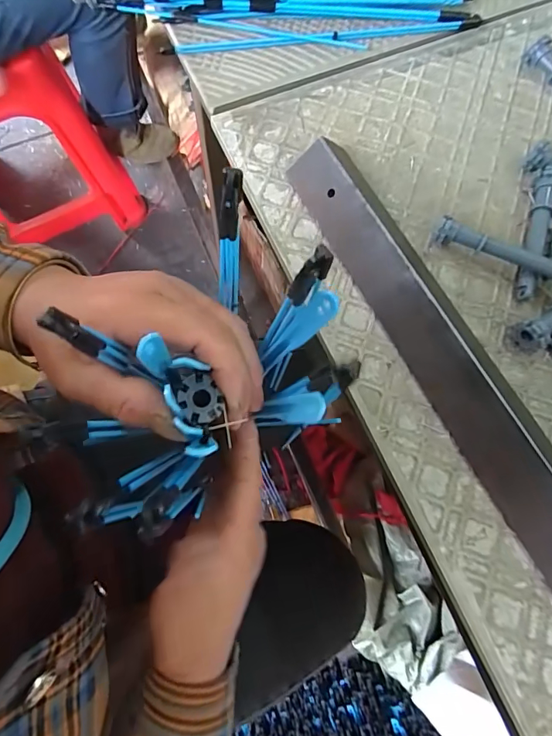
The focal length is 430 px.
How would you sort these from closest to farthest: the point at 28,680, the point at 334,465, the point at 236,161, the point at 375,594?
the point at 28,680, the point at 236,161, the point at 375,594, the point at 334,465

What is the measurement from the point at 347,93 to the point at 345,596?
19.81 inches

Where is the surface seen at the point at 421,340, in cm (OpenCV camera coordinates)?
(8.8, -1.9, 27.0)

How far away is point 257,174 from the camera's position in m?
0.30

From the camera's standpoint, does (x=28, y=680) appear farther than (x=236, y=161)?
No

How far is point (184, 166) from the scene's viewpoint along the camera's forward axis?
3.390 ft

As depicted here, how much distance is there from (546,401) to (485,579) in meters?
0.11

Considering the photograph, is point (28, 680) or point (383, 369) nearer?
point (28, 680)

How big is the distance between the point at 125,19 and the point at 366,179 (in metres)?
0.64

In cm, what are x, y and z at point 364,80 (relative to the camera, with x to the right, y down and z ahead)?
(6.9, -22.8, 32.9)

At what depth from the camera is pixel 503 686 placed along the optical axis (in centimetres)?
23.9

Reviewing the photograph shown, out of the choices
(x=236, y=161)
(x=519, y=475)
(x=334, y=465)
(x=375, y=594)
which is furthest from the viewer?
(x=334, y=465)

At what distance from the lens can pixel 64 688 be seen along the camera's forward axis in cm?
19.0

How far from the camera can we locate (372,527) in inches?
35.23

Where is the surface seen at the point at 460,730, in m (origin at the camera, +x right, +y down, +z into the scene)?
(0.245, 0.481, 0.639)

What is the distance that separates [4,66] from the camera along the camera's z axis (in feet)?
2.17

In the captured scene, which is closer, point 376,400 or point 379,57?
point 376,400

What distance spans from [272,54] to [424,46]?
125 mm

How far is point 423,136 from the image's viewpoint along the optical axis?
320 millimetres

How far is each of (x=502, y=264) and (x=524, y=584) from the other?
0.19m

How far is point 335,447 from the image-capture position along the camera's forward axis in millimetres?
1005

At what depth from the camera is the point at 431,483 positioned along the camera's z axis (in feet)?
0.86

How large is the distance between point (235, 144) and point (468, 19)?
22.2cm
